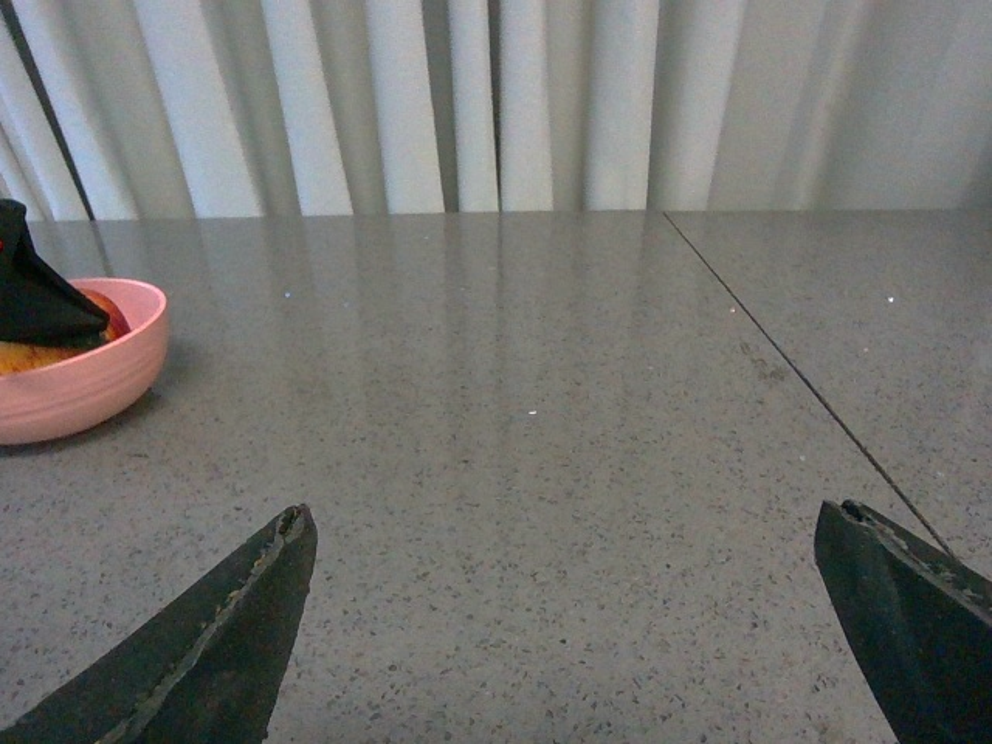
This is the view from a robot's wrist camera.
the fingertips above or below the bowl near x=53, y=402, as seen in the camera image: below
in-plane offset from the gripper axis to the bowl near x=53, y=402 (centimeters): 21.7 left, 8.3 down
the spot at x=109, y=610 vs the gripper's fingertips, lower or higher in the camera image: lower
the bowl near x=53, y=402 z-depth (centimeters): 28.7
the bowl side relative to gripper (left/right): left
